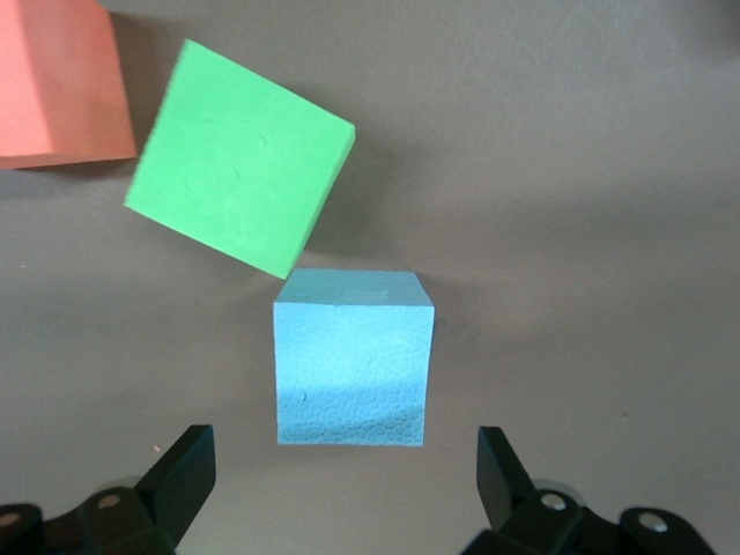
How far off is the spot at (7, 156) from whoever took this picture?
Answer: 5.8 inches.
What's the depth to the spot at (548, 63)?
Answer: 7.9 inches.
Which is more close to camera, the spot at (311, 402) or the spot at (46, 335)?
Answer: The spot at (311, 402).
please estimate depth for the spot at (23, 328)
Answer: 8.8 inches.
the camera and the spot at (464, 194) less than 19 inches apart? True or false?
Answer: True.
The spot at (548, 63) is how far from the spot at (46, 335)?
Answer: 10.9 inches.
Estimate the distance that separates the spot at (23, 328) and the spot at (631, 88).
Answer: 12.5 inches.
